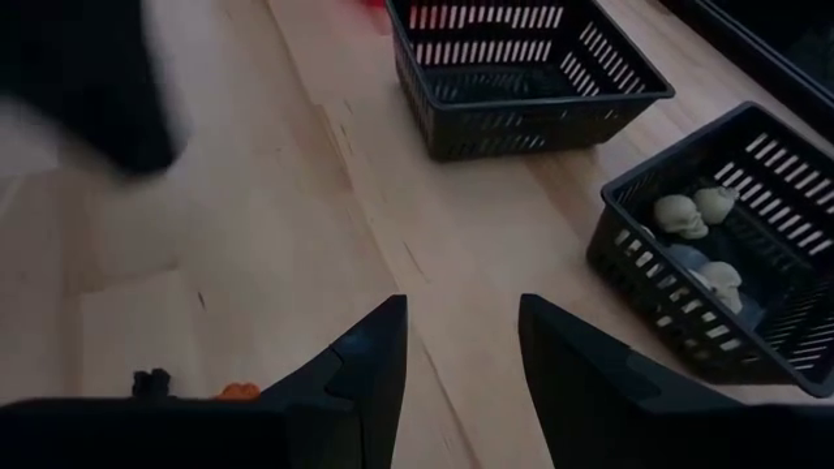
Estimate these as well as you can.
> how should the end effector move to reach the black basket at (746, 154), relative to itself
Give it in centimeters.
You'd move 19 centimetres to the right, 1 centimetre up and 17 centimetres forward.
